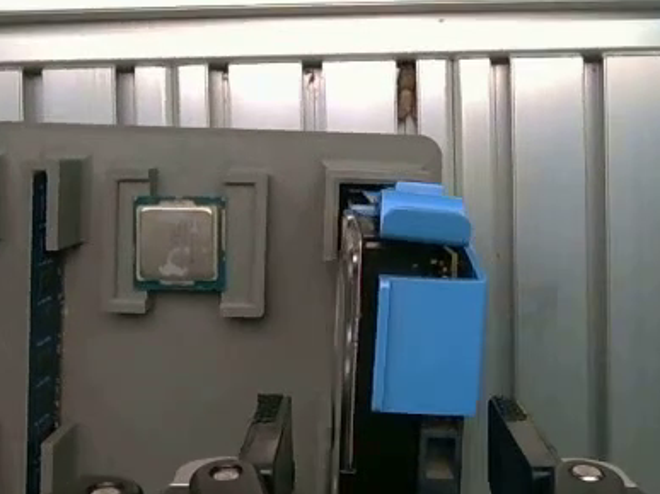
Operator: Rebuilding this photo as paper cutout layers, should the processor chip at [179, 244] be placed behind the disk?
Robot: Yes
Operator: Would the NumPy slice img[:, :img.shape[1] // 2] include the processor chip at [179, 244]?
Robot: Yes
Operator: Tapping the processor chip at [179, 244] on its right edge sends it which way, toward the centre or away from the centre of the image?
Robot: Away from the centre
